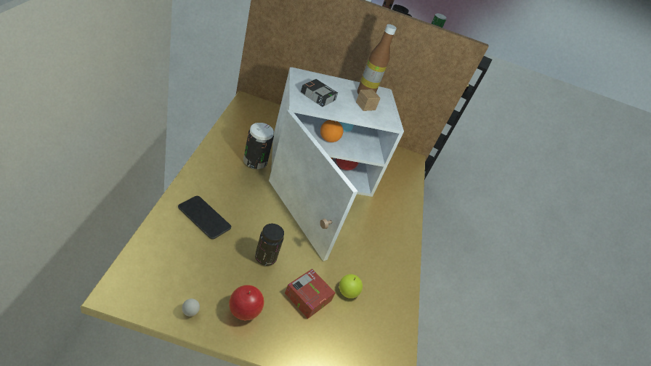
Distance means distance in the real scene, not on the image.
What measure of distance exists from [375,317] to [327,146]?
54.3 cm

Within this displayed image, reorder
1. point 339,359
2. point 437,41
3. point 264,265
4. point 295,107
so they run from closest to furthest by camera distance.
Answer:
point 339,359
point 264,265
point 295,107
point 437,41

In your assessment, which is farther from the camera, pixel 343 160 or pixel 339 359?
pixel 343 160

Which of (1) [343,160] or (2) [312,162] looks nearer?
(2) [312,162]

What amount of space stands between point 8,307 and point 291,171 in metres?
0.884

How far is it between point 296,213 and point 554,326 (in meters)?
1.875

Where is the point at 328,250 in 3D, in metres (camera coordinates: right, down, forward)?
(0.009, 0.187, 1.234)

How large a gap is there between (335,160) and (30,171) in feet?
2.993

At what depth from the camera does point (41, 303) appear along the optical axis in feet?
4.693

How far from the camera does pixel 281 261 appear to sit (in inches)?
48.28

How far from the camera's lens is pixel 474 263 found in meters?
2.632

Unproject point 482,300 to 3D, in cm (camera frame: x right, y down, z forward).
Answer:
(85.9, 64.1, 244.1)

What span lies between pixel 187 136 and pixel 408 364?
2.094m

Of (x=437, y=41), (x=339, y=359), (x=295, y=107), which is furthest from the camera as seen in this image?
(x=437, y=41)

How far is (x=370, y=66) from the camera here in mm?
1357

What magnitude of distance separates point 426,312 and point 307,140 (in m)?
1.440

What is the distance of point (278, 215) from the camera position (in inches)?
52.99

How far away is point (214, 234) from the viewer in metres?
1.221

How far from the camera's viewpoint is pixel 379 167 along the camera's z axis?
1.470 meters

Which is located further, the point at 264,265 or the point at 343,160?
the point at 343,160

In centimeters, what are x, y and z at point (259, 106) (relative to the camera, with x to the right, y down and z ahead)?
(-25.7, -29.7, 173.1)

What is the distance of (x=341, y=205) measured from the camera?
1131mm

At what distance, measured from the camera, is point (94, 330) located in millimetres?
1774
